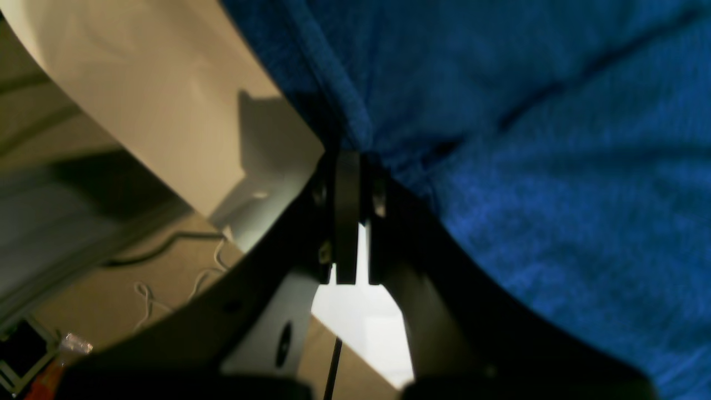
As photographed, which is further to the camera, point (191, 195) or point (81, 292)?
point (81, 292)

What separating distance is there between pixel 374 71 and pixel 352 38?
14mm

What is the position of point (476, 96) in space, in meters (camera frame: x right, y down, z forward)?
(0.044, -0.038, 0.112)

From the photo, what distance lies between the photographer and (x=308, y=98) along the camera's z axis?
0.376 feet

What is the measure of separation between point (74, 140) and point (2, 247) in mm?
1050

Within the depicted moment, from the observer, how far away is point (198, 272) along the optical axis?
1023 millimetres

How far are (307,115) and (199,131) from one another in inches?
1.79

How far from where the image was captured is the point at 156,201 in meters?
0.213

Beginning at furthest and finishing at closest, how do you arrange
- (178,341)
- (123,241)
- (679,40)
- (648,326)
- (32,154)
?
(32,154)
(123,241)
(648,326)
(679,40)
(178,341)

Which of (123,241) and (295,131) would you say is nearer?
(295,131)

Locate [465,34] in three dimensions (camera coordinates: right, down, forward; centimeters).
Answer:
(3.7, -5.6, 10.3)

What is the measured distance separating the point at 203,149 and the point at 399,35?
88 mm

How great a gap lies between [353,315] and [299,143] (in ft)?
0.283

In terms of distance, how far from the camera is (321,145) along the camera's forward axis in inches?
4.77

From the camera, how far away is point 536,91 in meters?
0.109

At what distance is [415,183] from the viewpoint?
0.122 metres

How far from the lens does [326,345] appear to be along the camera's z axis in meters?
1.057

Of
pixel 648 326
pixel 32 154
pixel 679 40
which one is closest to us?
pixel 679 40

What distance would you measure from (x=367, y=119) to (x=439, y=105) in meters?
0.027

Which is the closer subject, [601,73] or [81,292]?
[601,73]

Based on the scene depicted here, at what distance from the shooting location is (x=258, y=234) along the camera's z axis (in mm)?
137

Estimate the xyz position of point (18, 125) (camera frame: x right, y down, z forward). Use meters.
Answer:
(-1.030, -0.228, 0.910)

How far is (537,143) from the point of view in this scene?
0.370ft
